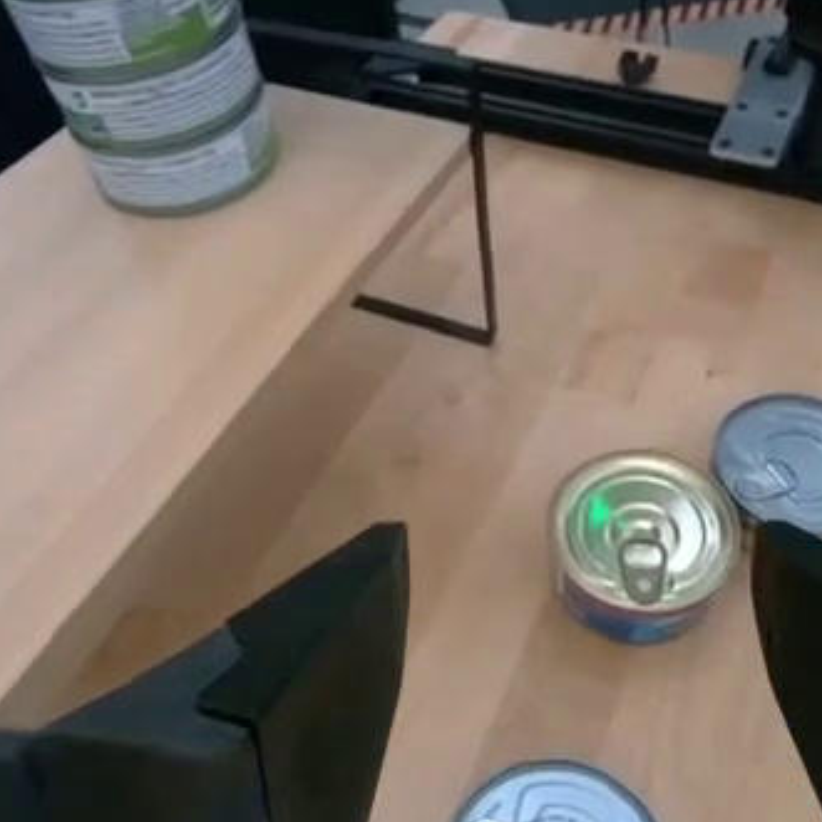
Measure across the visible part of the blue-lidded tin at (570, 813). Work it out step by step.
Physical span ≈ 7.2 cm
Opposite edges: (458, 813), (649, 813)
Apparent span = 649 - 458 = 191 px
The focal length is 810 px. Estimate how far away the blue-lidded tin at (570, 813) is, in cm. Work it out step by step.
Depth = focal length * physical span / apparent span = 810 * 7.2 / 191 = 30.5 cm
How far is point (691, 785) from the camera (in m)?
0.336
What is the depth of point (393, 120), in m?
0.394
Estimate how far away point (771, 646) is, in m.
0.098
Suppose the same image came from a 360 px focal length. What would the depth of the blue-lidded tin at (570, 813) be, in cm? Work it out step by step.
Depth = focal length * physical span / apparent span = 360 * 7.2 / 191 = 13.6 cm
